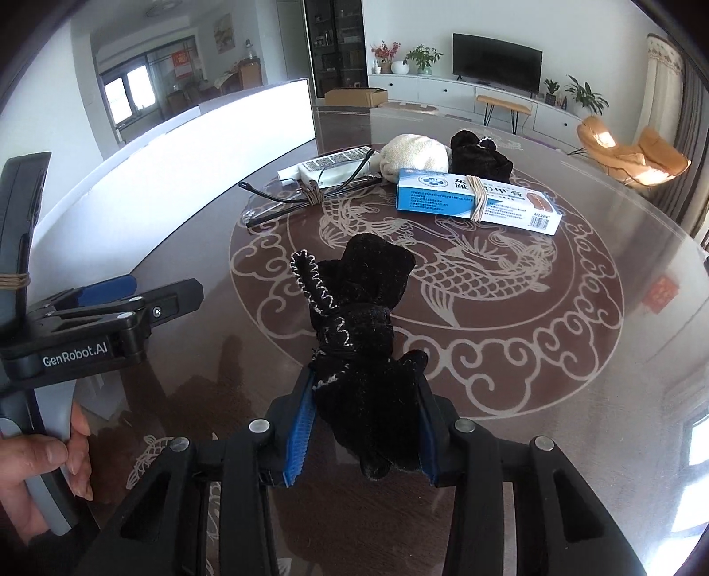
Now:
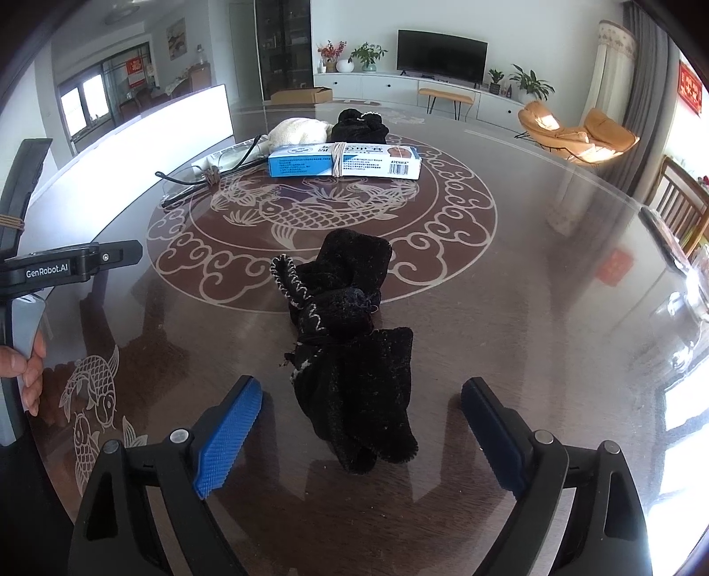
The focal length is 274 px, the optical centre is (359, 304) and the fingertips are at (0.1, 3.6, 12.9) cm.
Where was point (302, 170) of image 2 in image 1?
[437, 208]
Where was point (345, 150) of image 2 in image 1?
[487, 192]
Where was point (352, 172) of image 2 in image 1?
[492, 219]
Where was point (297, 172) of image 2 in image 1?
[430, 209]
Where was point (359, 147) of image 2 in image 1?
[497, 188]
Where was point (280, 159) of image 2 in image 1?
[413, 190]
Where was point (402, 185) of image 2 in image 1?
[540, 241]
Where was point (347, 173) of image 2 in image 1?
[486, 219]
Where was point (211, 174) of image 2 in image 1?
[310, 190]
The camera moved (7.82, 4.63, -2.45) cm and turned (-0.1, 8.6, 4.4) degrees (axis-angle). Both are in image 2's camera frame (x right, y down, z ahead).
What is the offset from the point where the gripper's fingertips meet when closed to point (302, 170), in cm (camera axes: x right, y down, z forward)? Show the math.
Same point in image 1: (437, 208)
Lens distortion: too large to triangulate
Estimated depth ≈ 23.1 cm
Right of the camera ≈ -5.3 cm
Down from the camera ≈ -12.6 cm
Offset = (right, down, depth) − fingertips = (-5.3, -12.6, 23.1) − (0.1, 3.6, 12.9) = (-5.4, -16.2, 10.2) cm
Between the fingers? no
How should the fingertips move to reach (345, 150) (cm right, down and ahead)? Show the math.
Same point in image 1: (487, 192)
Lens distortion: too large to triangulate
Estimated depth ≈ 22.5 cm
Right of the camera ≈ -1.2 cm
Down from the camera ≈ -14.3 cm
Offset = (right, down, depth) − fingertips = (-1.2, -14.3, 22.5) − (0.1, 3.6, 12.9) = (-1.3, -17.9, 9.6) cm
Between the fingers? no
